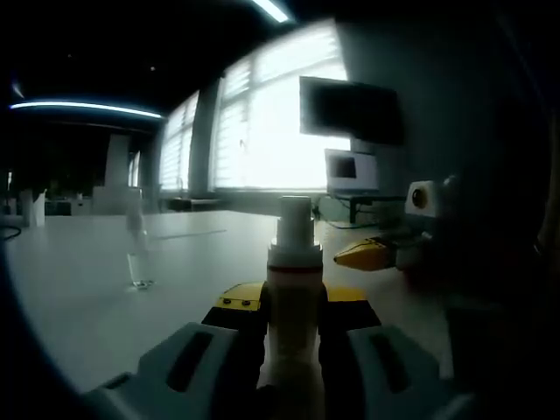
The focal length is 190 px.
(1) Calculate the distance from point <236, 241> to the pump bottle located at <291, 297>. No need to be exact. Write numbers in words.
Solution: Three hundred eighty-five millimetres
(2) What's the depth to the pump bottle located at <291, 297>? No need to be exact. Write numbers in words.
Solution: Eighty-six millimetres
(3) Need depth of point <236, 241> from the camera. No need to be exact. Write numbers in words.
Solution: Four hundred forty-six millimetres
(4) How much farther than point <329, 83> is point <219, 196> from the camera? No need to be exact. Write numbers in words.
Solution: One thousand two hundred fifty millimetres
